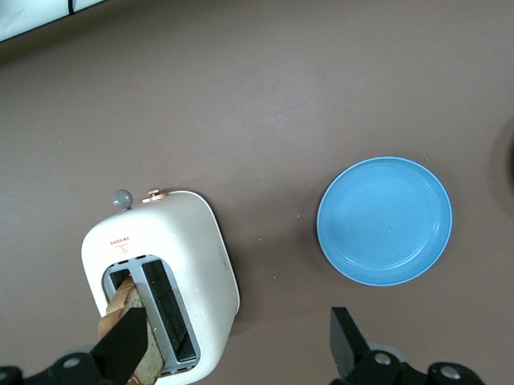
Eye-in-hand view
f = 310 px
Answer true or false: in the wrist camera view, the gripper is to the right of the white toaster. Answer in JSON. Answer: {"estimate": "true"}
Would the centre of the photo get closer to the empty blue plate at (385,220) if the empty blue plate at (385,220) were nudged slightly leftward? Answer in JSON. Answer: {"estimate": "yes"}
